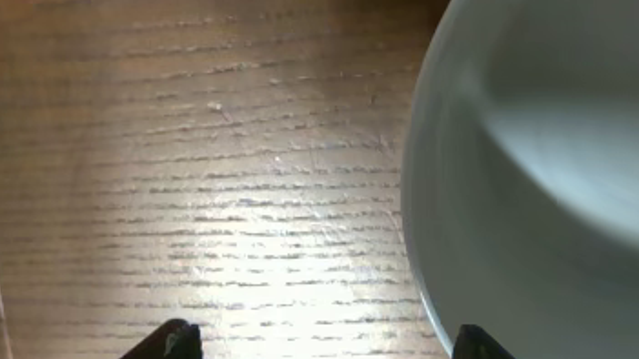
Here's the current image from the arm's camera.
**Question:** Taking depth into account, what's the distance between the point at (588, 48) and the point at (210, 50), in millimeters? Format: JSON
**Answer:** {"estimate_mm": 84}

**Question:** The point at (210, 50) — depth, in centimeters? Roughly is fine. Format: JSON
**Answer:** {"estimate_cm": 14}

